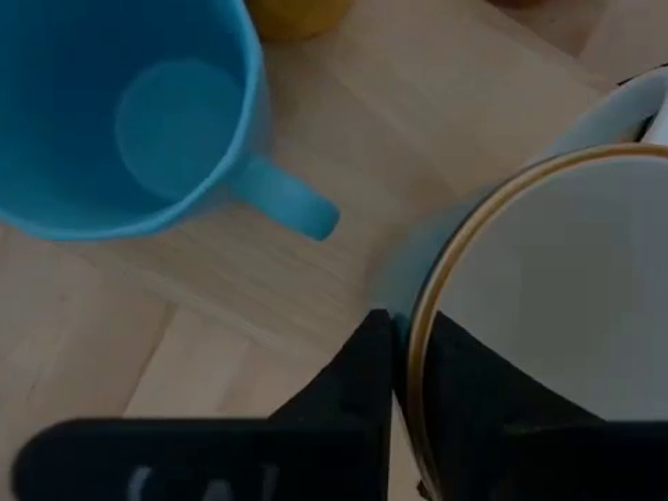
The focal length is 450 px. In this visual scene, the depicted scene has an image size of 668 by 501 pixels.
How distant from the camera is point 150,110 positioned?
0.205m

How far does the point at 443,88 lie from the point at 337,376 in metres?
0.187

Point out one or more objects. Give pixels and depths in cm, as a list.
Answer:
- mug (615, 299): 11.6 cm

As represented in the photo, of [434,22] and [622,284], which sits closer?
[622,284]

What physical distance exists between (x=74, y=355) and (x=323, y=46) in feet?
0.710

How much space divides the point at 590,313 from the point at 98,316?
9.84 inches

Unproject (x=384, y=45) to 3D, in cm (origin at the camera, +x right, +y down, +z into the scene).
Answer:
(2.5, -9.9, 21.7)

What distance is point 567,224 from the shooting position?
11.1 cm

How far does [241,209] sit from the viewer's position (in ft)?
0.721

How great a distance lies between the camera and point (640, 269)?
113 mm

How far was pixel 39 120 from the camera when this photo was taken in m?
0.149

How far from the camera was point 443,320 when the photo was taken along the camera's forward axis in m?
0.094

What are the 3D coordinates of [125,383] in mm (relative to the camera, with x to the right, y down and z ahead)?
(-119, 77, 266)

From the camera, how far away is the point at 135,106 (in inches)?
8.03

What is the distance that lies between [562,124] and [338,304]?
5.79 inches

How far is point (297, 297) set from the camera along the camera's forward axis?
0.224m

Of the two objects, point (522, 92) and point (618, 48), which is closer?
point (522, 92)

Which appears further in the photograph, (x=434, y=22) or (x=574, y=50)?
(x=574, y=50)
